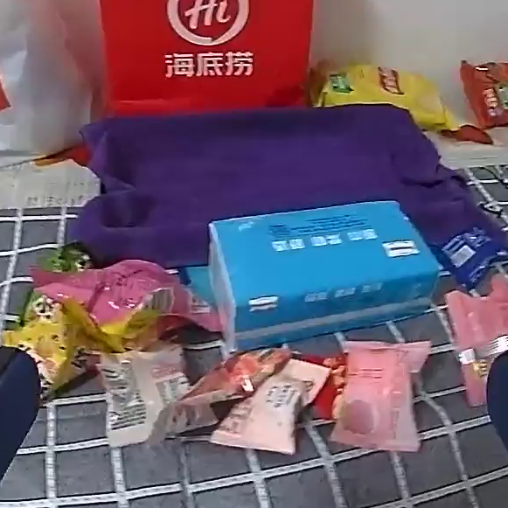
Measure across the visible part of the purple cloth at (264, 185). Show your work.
Real span: about 33.8 cm
Edges: (100, 194), (455, 175)
Span in pixels = sqrt((455 - 100)^2 + (194 - 175)^2) = 356 px
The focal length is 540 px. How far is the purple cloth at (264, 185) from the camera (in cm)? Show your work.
Depth = focal length * real span / span in pixels = 540 * 33.8 / 356 = 51.3 cm
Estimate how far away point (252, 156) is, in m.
0.582
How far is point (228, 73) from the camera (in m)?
0.586
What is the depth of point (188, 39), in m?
0.558
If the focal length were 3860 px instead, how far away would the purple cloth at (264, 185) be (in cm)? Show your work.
Depth = focal length * real span / span in pixels = 3860 * 33.8 / 356 = 366.5 cm
